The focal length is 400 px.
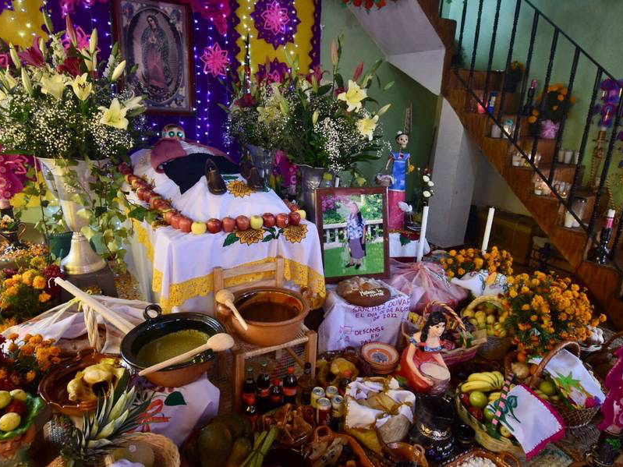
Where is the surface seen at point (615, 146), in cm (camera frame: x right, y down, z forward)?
(285, -81, 383)

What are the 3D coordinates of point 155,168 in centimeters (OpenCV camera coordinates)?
(-92, -38, 233)

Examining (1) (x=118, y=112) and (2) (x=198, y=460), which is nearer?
(2) (x=198, y=460)

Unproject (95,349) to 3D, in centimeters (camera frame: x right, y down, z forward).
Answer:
(-81, 43, 147)

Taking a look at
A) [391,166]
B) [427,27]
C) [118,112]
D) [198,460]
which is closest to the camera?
[198,460]

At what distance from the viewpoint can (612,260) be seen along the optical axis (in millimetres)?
3096

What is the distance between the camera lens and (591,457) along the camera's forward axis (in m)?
1.49

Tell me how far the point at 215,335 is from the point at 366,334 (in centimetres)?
113

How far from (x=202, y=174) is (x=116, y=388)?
4.23ft

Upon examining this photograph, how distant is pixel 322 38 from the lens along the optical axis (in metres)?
3.97

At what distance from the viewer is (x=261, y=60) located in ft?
12.0

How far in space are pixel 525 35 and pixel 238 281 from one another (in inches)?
172

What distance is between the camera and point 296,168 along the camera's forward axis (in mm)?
2649

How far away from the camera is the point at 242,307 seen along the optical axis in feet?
5.81

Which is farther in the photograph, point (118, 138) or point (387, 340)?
point (387, 340)

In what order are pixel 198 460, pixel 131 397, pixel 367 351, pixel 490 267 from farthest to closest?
pixel 490 267, pixel 367 351, pixel 198 460, pixel 131 397

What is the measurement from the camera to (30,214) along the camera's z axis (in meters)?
3.12

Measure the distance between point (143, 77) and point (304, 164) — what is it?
167 cm

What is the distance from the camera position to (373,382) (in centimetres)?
178

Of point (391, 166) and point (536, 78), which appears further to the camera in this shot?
point (536, 78)

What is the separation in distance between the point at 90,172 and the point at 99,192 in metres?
0.10

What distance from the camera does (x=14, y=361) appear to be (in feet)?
4.08

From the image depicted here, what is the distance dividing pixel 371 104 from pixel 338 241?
9.06ft
